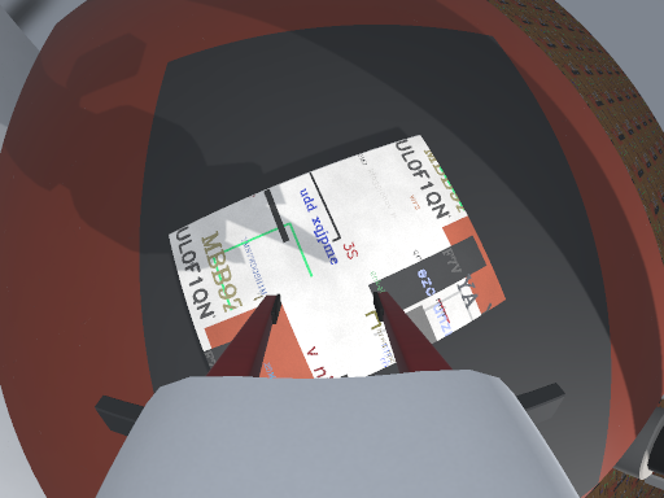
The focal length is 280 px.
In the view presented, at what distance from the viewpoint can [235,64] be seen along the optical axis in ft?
0.645

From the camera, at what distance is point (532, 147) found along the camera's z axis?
0.594 ft

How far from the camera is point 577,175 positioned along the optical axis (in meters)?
0.177

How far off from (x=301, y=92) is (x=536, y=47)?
0.313m

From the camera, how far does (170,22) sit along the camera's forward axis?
22.2 cm

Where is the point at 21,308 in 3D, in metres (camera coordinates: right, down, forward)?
(-0.305, 0.058, 0.147)

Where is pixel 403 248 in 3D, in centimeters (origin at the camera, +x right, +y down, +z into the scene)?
(3.9, 0.0, 14.9)

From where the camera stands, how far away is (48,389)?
0.132 meters

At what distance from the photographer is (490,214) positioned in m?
0.167

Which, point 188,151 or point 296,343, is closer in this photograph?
point 296,343

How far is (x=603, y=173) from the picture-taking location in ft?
0.590

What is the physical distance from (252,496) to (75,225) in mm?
256

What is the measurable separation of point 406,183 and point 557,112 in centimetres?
21.0

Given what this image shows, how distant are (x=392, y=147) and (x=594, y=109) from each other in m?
2.649

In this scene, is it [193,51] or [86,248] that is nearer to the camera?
[86,248]

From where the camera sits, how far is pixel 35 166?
18.1 cm

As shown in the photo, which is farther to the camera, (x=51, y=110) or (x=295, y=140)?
(x=51, y=110)

